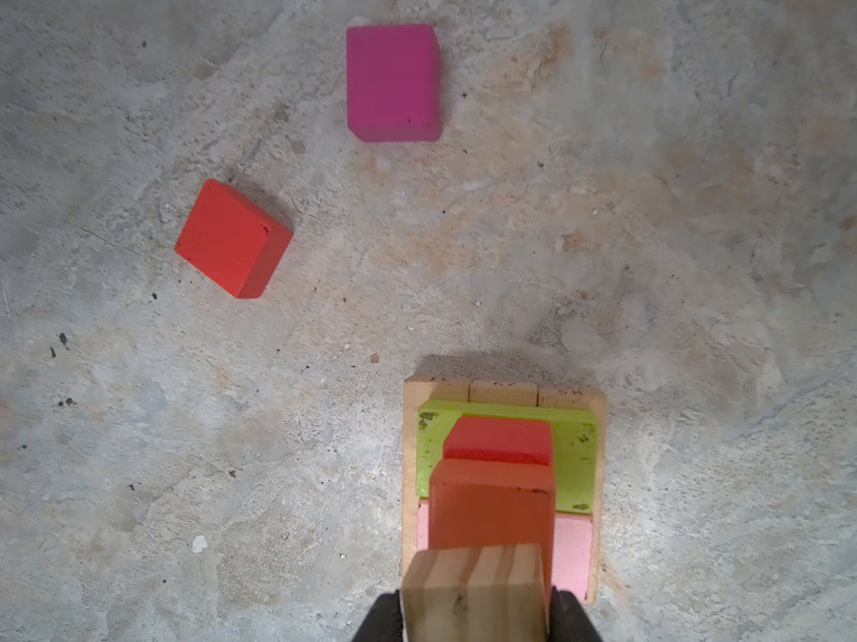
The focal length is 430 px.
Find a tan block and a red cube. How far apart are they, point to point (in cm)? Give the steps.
Tan block: pixel (476, 628), depth ≈ 8.7 cm
Red cube: pixel (233, 240), depth ≈ 16.2 cm
Offset across the image ≈ 13.0 cm
Depth offset = 16.2 - 8.7 = 7.5 cm
Distance = √(offset across the image² + depth offset²) = √(13.0² + 7.5²) = 15.0 cm
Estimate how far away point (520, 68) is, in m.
0.156
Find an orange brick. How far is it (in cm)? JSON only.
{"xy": [492, 502], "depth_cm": 10.0}
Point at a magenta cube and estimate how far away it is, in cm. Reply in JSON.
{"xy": [391, 82], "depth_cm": 14.7}
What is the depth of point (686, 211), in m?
0.156
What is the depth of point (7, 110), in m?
0.182
